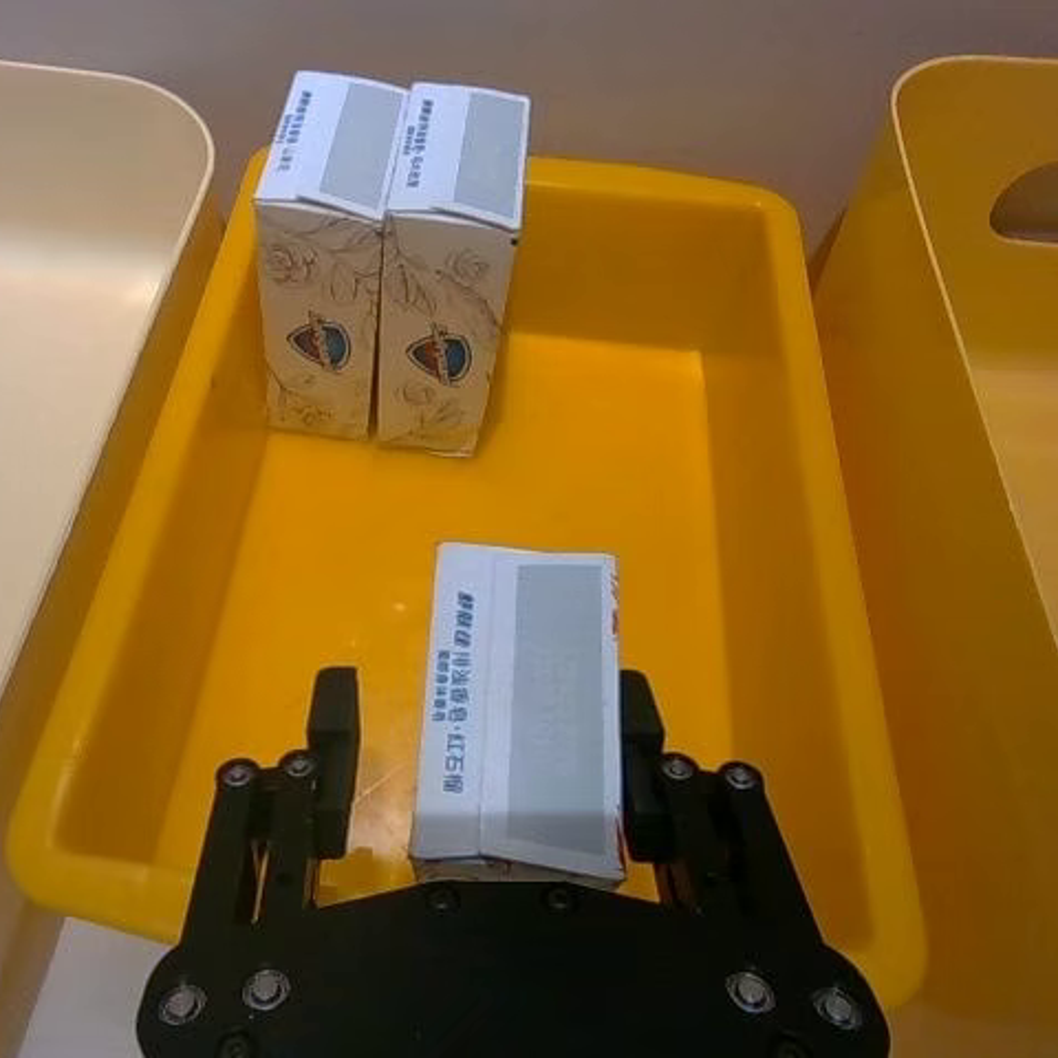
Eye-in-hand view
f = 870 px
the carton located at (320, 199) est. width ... 3.4 cm.
